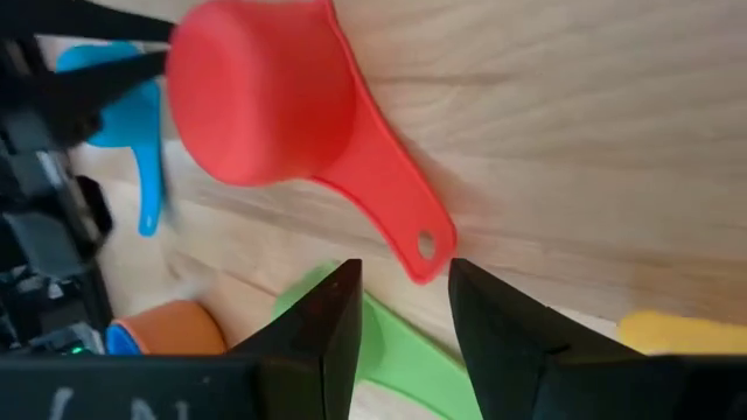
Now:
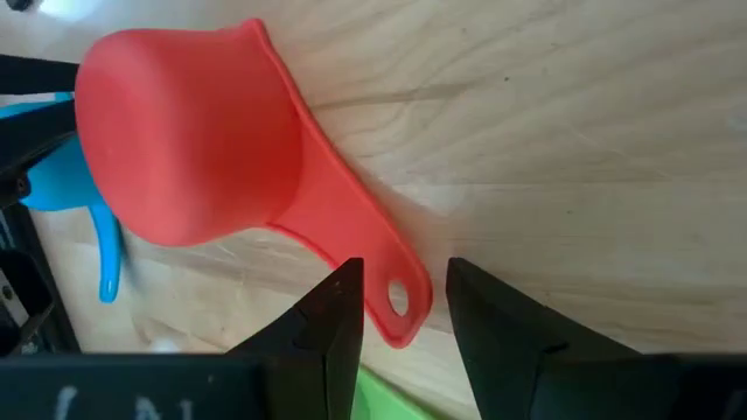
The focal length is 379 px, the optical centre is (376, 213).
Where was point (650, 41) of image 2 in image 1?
[653, 61]
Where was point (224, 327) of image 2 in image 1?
[256, 265]
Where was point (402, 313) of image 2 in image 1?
[427, 257]
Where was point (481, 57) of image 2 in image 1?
[519, 56]
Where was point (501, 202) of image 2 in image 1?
[519, 175]
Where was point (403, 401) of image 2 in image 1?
[415, 334]
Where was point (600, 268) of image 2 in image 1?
[591, 234]
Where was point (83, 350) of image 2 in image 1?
[107, 281]
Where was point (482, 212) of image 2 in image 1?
[503, 183]
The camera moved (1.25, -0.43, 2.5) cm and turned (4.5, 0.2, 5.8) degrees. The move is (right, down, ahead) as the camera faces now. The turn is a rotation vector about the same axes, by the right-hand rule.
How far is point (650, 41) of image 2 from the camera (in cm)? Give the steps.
Same point in image 1: (653, 61)
Lens distortion: small
With the camera's turn undone = (653, 61) rotated by (-4.5, -0.2, -5.8) degrees = (628, 69)
Shift in y = 69 − 41 = 28 px
Pixels from centre = 69 − 213 = -144 px
Depth = (focal length × move down − pixels from centre × move ahead) / shift = (379 × (-0.43) − (-144) × 2.5) / 28 = (-162.97 − (-360)) / 28 = 197.03 / 28 = 7.0 cm
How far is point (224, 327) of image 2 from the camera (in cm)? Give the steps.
Same point in image 1: (256, 265)
Lens distortion: small
With the camera's turn undone = (256, 265) rotated by (-4.5, -0.2, -5.8) degrees = (260, 308)
Shift in x = 260 − 224 = 36 px
Pixels from centre = 260 − 376 = -116 px
Depth = (focal length × move right − pixels from centre × move ahead) / shift = (379 × 1.25 − (-116) × 2.5) / 36 = (473.75 − (-290)) / 36 = 763.75 / 36 = 21.2 cm
